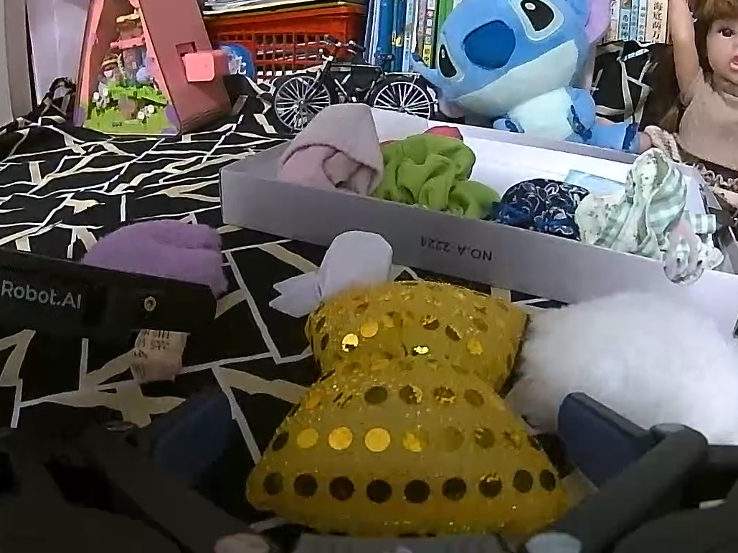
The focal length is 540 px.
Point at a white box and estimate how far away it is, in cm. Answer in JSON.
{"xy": [549, 260], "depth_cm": 24.9}
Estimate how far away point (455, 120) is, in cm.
54.7
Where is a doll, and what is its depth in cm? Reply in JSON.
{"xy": [736, 89], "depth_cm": 37.5}
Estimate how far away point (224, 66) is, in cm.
56.1
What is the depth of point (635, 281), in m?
0.235
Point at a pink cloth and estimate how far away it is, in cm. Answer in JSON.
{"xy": [333, 153], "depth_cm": 29.6}
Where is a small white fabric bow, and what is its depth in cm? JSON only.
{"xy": [346, 260], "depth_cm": 22.4}
